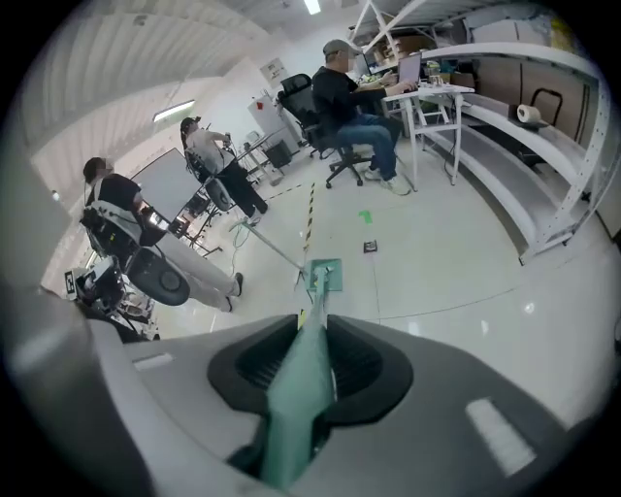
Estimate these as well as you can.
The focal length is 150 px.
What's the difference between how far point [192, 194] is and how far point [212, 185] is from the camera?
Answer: Depth-wise, point [192, 194] exceeds point [212, 185] by 0.52 m.
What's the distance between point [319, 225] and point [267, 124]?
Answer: As the crow flies, point [319, 225] to point [267, 124] is 3.11 m.
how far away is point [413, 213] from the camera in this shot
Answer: The depth of point [413, 213] is 0.97 m.
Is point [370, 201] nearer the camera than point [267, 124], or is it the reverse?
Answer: Point [370, 201] and point [267, 124] differ in depth, and the closer of them is point [370, 201].
